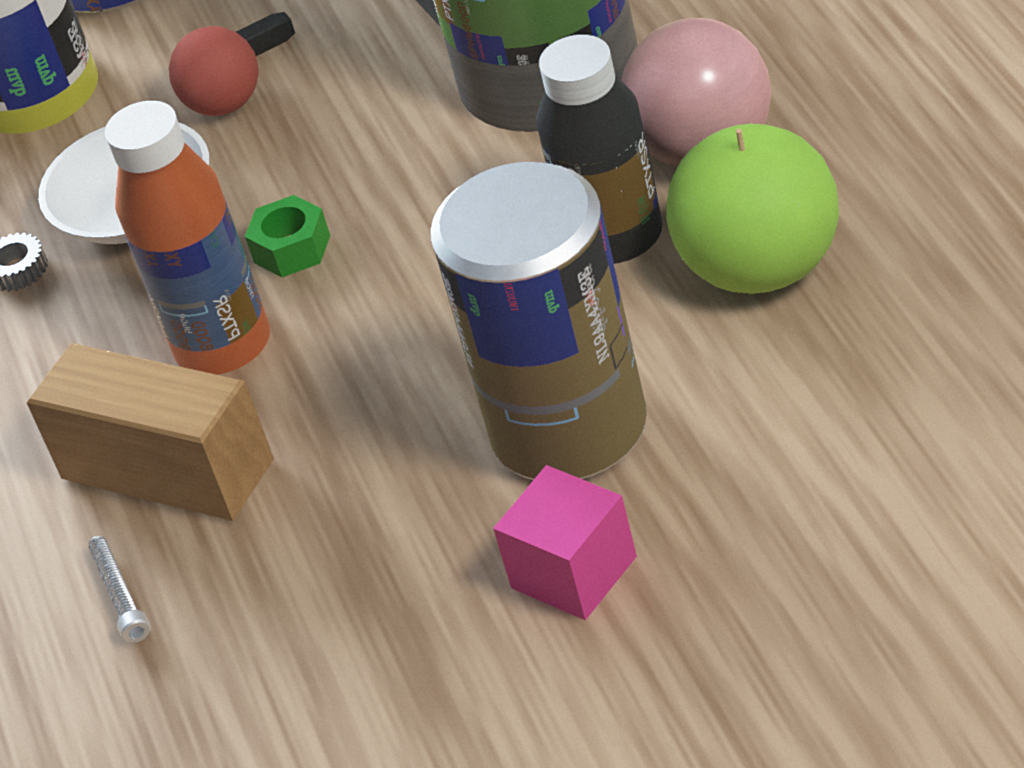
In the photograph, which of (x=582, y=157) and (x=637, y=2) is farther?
(x=637, y=2)

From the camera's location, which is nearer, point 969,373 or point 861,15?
point 969,373

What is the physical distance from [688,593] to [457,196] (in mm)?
178

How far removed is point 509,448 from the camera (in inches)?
43.31

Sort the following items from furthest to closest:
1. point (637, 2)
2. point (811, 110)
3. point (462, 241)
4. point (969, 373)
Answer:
point (637, 2) → point (811, 110) → point (969, 373) → point (462, 241)

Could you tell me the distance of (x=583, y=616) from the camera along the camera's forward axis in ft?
3.458

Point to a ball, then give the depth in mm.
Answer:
(695, 84), 1177 mm

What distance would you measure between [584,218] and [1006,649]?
8.84 inches

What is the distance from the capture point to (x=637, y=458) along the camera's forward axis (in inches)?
43.69

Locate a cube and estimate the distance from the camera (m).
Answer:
(565, 542), 1.037 m

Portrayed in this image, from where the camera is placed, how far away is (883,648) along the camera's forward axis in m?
1.018

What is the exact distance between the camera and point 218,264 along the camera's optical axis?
45.46 inches

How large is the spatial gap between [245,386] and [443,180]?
185mm

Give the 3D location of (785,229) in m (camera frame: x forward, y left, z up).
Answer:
(1.118, -0.112, 0.063)

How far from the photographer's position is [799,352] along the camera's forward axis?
1.134 meters

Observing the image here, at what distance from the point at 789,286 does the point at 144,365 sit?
0.900 feet

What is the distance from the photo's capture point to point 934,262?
45.49 inches

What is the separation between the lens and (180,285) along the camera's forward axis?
115.4 centimetres

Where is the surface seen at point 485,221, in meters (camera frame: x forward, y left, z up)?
(1.043, 0.010, 0.062)
